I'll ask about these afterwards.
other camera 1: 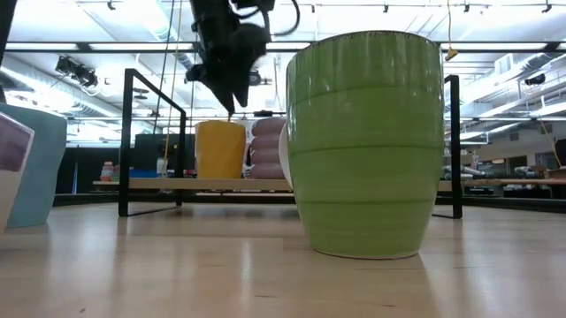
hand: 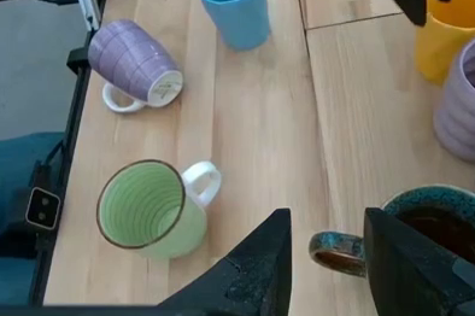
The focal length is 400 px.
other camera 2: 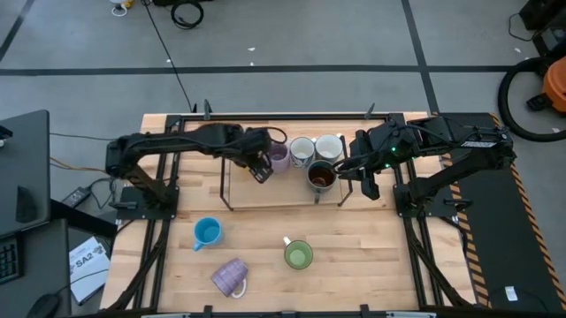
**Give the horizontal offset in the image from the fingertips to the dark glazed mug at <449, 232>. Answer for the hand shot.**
right by 11.0 cm

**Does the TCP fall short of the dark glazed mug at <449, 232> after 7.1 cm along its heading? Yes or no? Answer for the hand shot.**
yes

